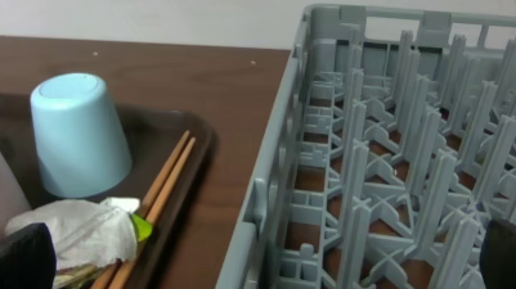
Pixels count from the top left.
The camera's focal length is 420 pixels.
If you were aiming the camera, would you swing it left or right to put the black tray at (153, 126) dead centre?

left

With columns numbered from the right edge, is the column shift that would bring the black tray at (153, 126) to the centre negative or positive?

negative

